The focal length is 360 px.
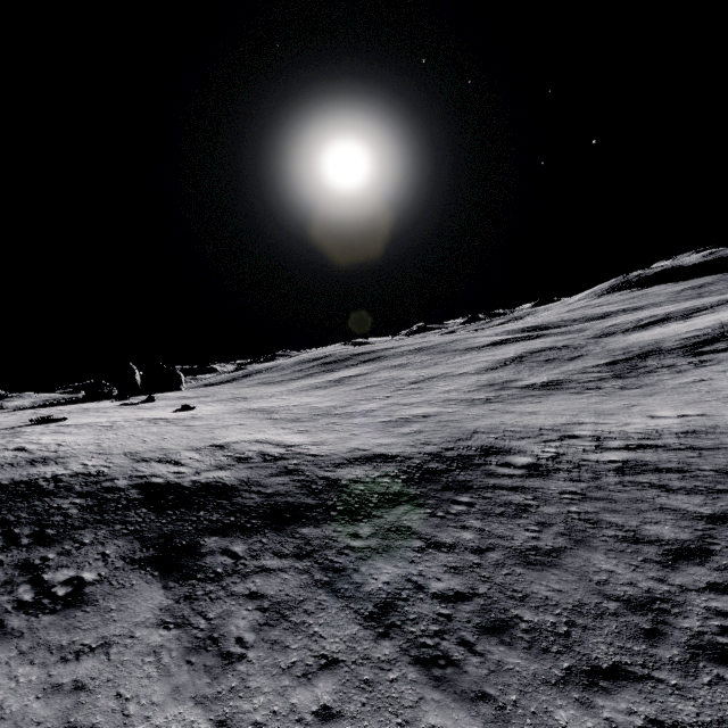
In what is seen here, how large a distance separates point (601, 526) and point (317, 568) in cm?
889

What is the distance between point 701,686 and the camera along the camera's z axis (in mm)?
6594

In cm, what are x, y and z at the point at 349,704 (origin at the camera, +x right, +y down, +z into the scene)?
(-28, 679, 726)

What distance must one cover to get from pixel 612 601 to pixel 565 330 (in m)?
66.5

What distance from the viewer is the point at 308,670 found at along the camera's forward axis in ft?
26.5

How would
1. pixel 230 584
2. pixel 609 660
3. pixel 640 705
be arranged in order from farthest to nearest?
pixel 230 584 > pixel 609 660 > pixel 640 705

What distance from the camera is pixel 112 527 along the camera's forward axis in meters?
14.4

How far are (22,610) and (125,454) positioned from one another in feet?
41.7

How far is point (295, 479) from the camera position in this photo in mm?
17766

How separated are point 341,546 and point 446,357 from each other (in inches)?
2103

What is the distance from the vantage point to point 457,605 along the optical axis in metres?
9.22

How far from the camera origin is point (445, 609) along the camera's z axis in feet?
30.1

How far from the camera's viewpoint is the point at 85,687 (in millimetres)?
8094

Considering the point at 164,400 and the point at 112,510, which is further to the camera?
the point at 164,400

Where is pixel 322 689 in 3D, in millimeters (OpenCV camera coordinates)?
(-869, 6823, 7621)

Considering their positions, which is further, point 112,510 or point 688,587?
point 112,510

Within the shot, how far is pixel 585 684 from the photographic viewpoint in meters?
6.98

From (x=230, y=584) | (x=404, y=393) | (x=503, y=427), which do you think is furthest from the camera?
(x=404, y=393)

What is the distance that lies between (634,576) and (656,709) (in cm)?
335

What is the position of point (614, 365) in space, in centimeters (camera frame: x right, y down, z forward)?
(2257, 15, 3275)

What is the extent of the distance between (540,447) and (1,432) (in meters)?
40.9

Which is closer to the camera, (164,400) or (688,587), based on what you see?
(688,587)

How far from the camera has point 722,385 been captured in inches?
862
